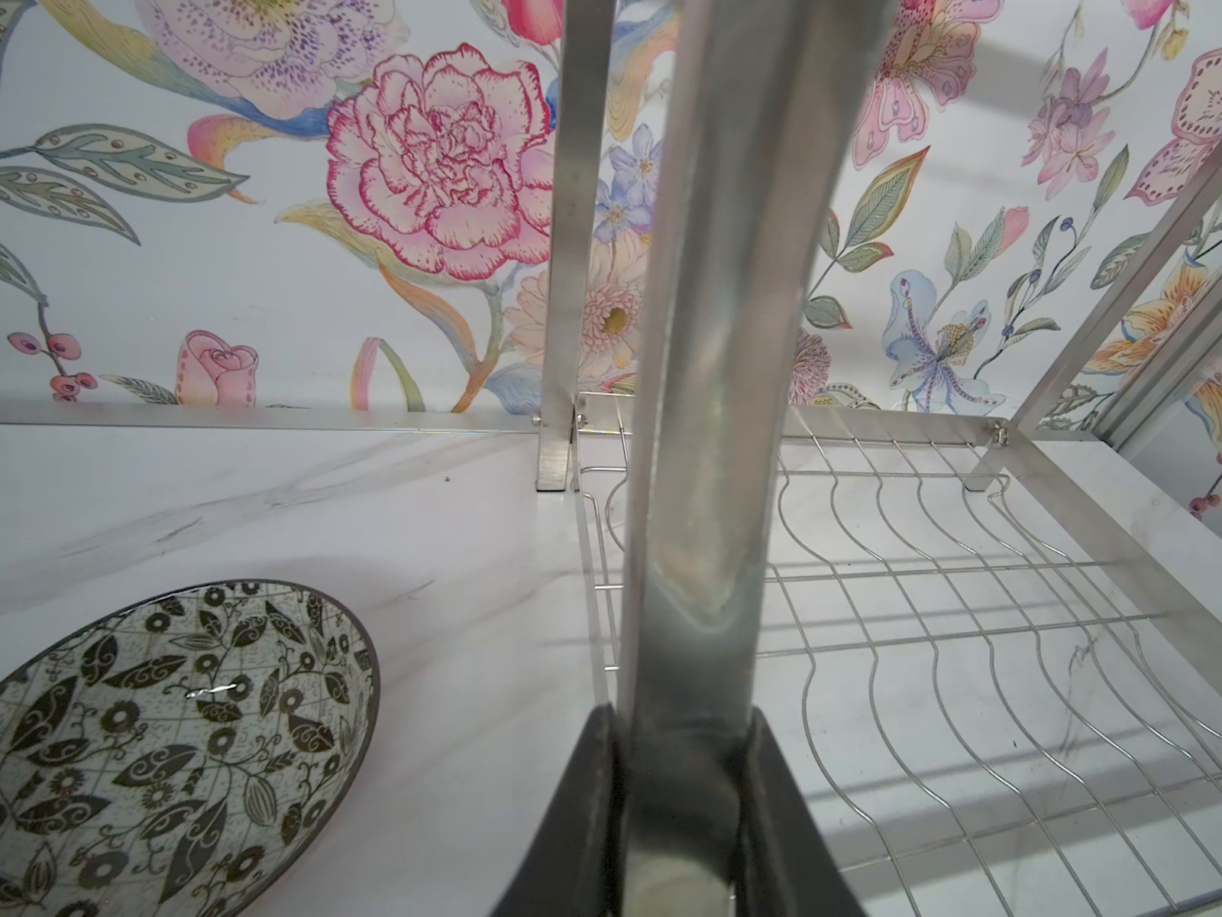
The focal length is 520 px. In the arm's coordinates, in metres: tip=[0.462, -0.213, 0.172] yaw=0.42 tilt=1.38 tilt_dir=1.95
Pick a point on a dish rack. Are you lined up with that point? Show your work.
Dish rack: pixel (1042, 743)
Going straight down, the gripper lands at: (671, 743)
Error right in the image: about 0.255 m
Error up in the image: about 0.090 m
Image right, in the arm's axes = (cos(yaw), sin(yaw)) = (cos(0.42), sin(0.42)) = (0.913, 0.408)
Image up, in the arm's axes = (-sin(yaw), cos(yaw)) = (-0.408, 0.913)
Move = error right * image right + error up * image up = 0.255 * (0.913, 0.408) + 0.090 * (-0.408, 0.913) = (0.196, 0.186) m
Goal = tip + move = (0.462, -0.213) + (0.196, 0.186) = (0.658, -0.027) m
Distance to move = sqrt(0.196^2 + 0.186^2) = 0.270 m
Lined up (within 0.02 m)? 0.270 >= 0.02, so no
